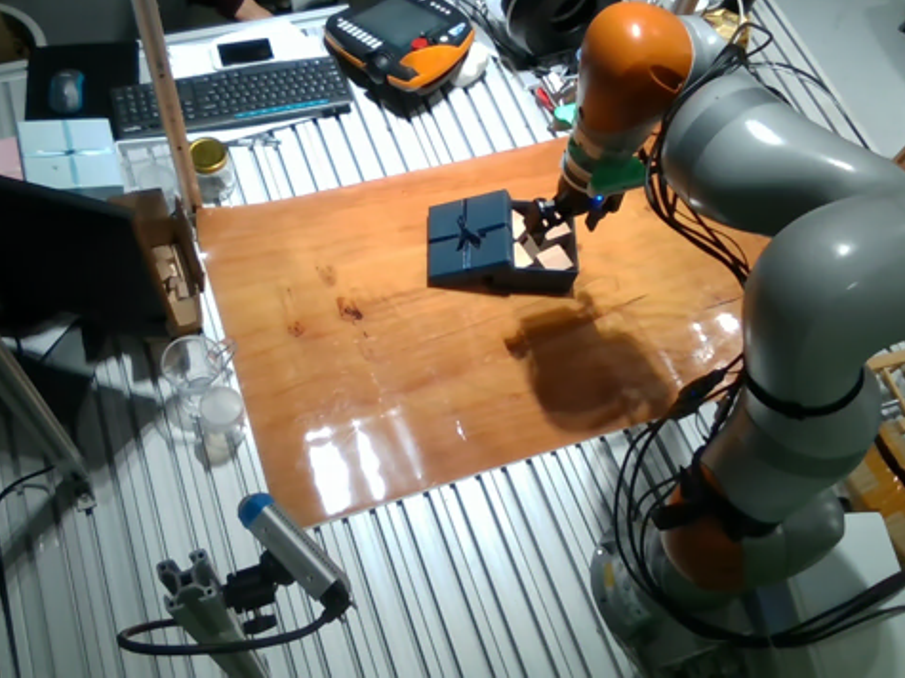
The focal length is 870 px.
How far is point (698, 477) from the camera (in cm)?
95.4
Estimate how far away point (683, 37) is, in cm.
97.2
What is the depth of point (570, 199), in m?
1.216
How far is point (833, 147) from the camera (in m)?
0.810
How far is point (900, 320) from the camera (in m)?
0.712
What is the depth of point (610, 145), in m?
1.081
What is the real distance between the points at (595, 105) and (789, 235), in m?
0.365
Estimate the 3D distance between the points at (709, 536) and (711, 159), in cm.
40.2
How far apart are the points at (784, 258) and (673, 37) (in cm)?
35.4
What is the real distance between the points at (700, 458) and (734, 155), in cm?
33.6
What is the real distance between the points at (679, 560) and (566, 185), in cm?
52.7
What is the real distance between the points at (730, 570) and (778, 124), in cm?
47.5
